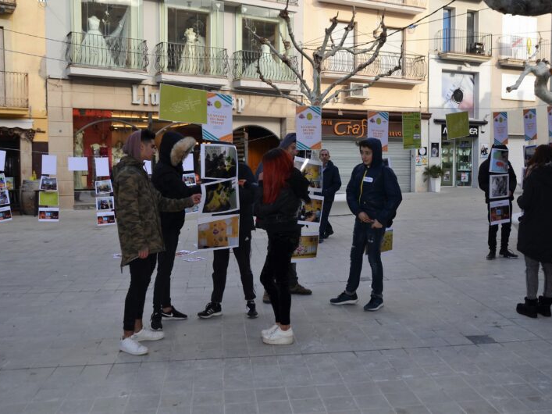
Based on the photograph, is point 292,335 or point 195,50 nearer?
point 292,335

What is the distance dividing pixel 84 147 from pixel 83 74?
2704 millimetres

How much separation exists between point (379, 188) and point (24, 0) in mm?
16972

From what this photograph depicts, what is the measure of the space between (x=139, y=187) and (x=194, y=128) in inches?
679

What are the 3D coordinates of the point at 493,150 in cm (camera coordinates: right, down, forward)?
(336, -88, 840)

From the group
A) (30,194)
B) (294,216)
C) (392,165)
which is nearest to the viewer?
(294,216)

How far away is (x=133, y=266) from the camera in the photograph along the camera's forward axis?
4445 millimetres

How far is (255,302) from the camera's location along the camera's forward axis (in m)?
5.99

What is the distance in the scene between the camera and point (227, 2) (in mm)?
20675

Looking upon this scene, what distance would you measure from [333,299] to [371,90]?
19.2 m

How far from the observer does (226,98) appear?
5775 millimetres

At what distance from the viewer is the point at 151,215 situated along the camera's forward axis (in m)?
4.49

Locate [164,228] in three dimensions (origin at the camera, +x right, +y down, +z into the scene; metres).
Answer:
(-1.02, 0.20, 5.00)

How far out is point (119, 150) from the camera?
66.1 feet

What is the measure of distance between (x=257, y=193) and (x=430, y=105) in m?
21.9

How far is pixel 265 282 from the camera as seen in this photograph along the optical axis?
4595 mm

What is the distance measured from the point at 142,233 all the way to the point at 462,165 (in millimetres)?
24344

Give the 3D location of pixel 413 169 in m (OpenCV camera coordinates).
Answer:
(6.31, -1.74, 24.93)

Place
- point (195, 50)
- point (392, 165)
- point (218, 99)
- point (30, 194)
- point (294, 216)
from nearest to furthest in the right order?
1. point (294, 216)
2. point (218, 99)
3. point (30, 194)
4. point (195, 50)
5. point (392, 165)

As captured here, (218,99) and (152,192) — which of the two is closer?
(152,192)

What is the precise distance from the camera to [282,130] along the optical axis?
2251 cm

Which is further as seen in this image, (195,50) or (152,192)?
(195,50)

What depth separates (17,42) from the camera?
1796 centimetres
